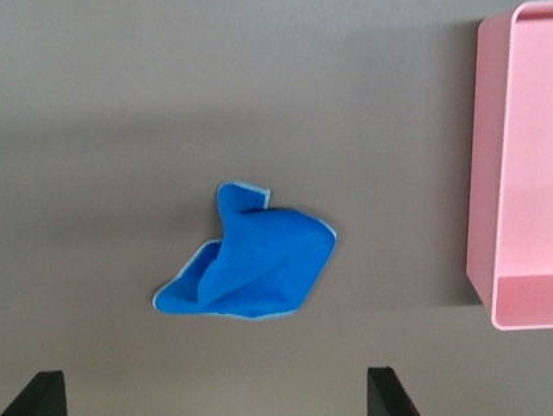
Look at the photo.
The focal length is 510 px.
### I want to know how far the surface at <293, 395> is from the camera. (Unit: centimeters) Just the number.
69.4

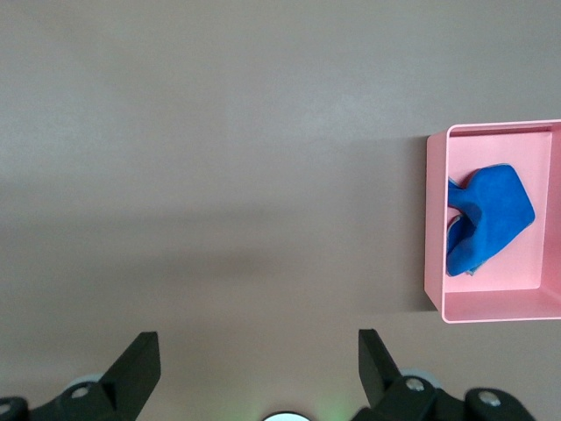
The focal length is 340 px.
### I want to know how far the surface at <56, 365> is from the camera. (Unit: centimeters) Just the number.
71.2

